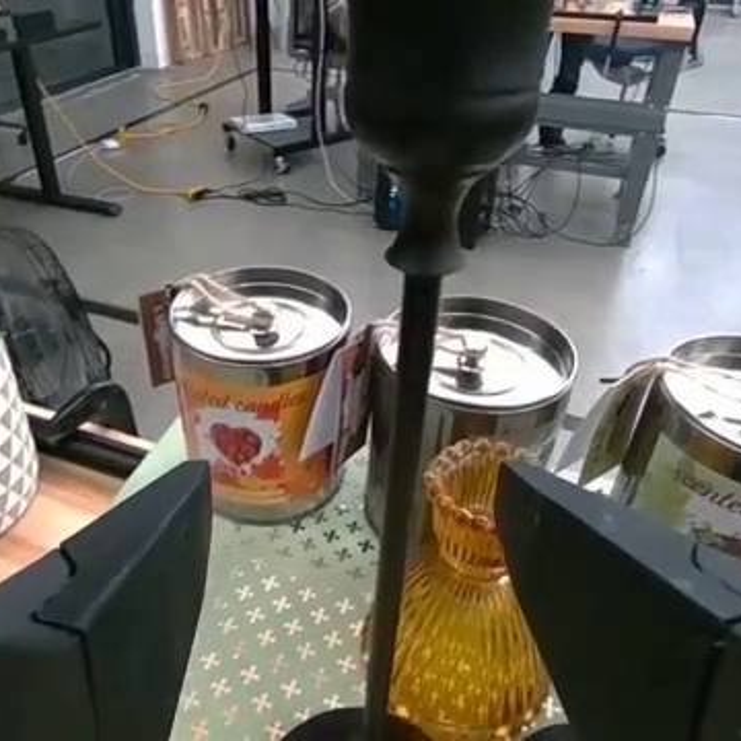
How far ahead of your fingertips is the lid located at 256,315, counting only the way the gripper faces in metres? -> ~0.176 m
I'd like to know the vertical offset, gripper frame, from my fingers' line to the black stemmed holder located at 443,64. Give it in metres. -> up 0.062 m
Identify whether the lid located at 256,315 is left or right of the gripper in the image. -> left
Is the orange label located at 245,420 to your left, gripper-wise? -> yes
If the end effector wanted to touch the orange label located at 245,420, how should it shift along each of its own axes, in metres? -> left 0.035 m, down 0.057 m, forward 0.148 m
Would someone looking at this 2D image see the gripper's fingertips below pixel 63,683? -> no
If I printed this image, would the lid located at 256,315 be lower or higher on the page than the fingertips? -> higher
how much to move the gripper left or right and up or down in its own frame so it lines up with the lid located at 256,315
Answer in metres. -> left 0.032 m, down 0.021 m
